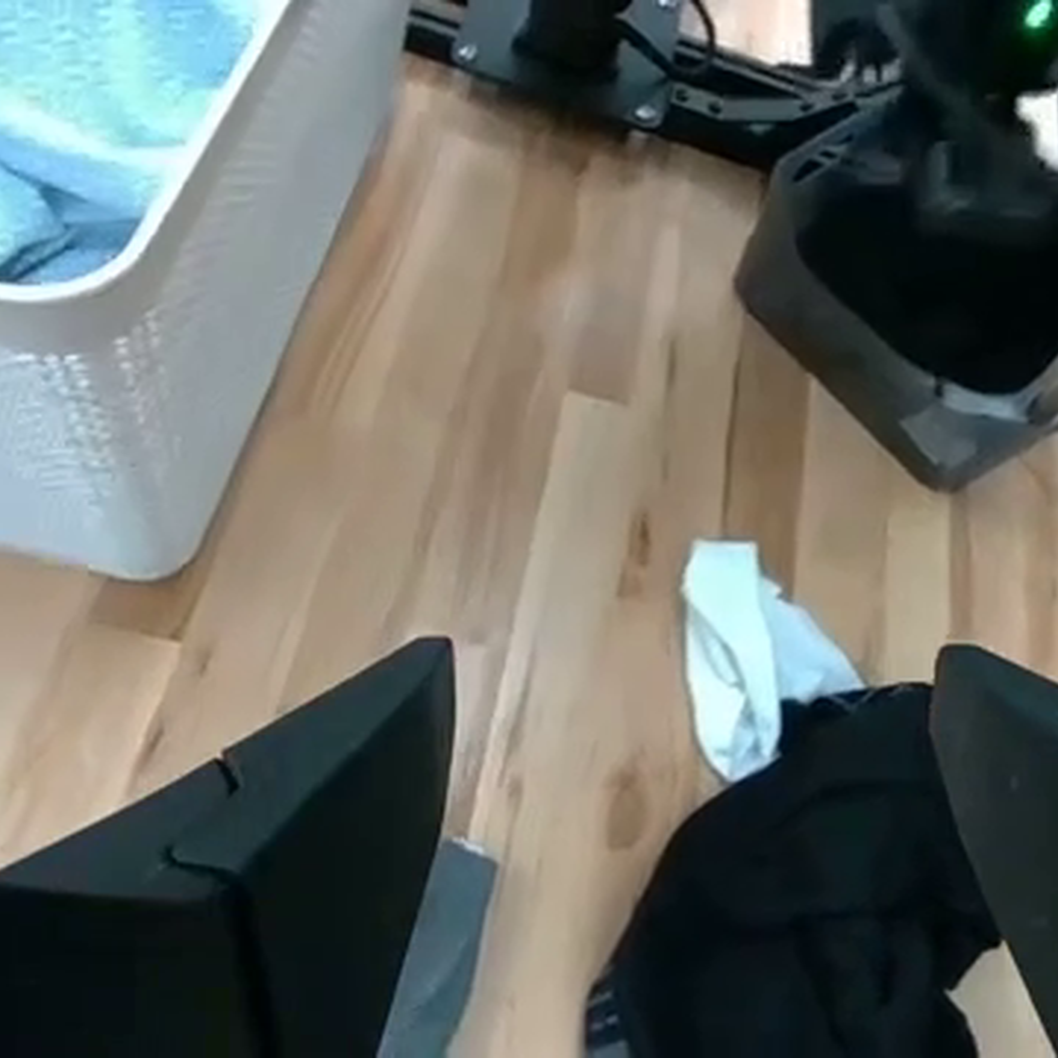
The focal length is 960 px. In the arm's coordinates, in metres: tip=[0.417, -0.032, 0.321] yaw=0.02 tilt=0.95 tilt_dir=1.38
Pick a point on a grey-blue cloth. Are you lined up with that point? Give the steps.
Grey-blue cloth: pixel (436, 947)
Where the gripper would land if lowered vertically: (419, 1007)
Offset right in the image ~ 0.004 m
Offset up in the image ~ 0.021 m
Image right, in the arm's axes = (cos(yaw), sin(yaw)) = (cos(0.02), sin(0.02)) = (1.000, 0.020)
Image up, in the arm's axes = (-sin(yaw), cos(yaw)) = (-0.020, 1.000)
Move = offset right * image right + offset up * image up = 0.004 * (1.000, 0.020) + 0.021 * (-0.020, 1.000) = (0.004, 0.021) m
New position = tip + move = (0.417, -0.032) + (0.004, 0.021) = (0.421, -0.011) m
Distance to move = sqrt(0.004**2 + 0.021**2) = 0.021 m
Lined up (within 0.02 m)? 0.021 >= 0.02, so no
